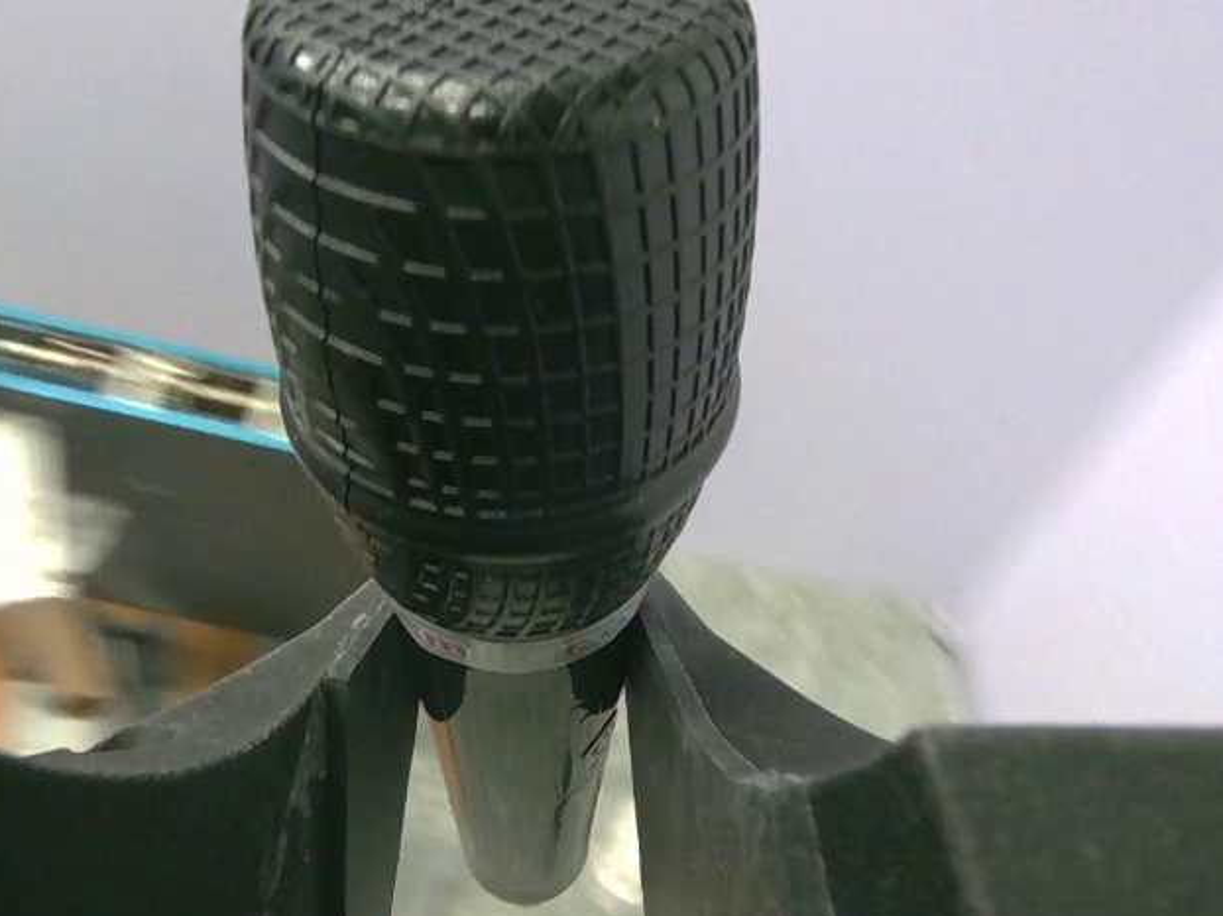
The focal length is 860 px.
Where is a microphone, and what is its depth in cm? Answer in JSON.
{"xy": [500, 146], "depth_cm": 6.3}
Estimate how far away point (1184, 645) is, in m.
0.551
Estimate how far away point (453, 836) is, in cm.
56.5
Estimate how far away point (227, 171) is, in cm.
59.3
